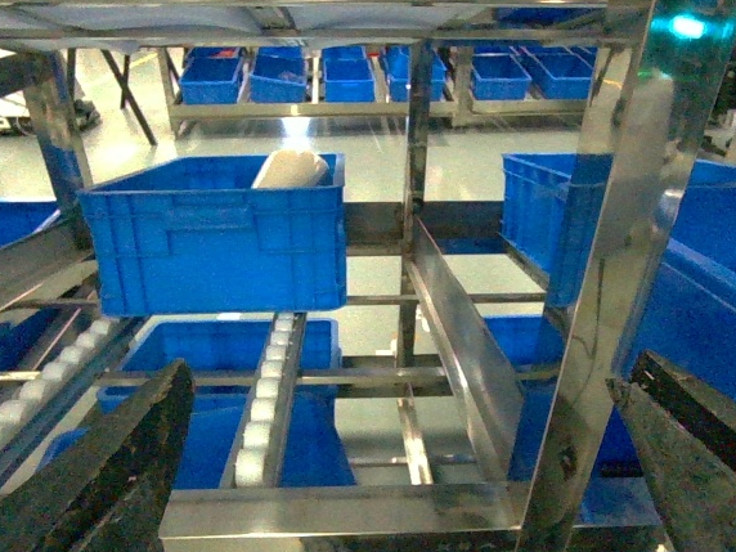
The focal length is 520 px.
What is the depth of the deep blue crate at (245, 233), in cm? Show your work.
Physical size ≈ 30.2 cm
Opposite edges: (94, 238), (345, 231)
Size in pixels = √((345 − 94)² + (238 − 231)²) = 251 px
Depth = focal length × physical size ÷ size in pixels = 520 × 30.2 ÷ 251 = 62.6 cm
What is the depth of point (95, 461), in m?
0.072
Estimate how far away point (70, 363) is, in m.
0.567
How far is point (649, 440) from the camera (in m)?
0.095
